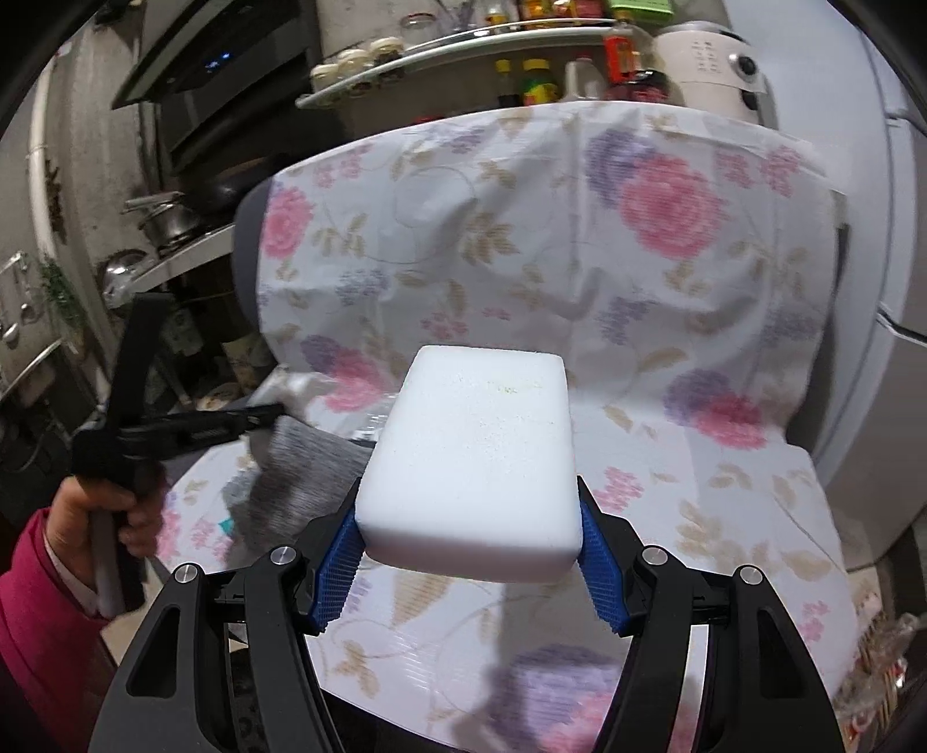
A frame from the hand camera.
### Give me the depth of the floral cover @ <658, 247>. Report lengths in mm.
295 millimetres

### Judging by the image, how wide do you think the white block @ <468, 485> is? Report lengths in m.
0.064 metres

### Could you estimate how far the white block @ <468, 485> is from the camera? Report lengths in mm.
101 millimetres

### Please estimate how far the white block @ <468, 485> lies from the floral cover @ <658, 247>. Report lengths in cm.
32.0 centimetres

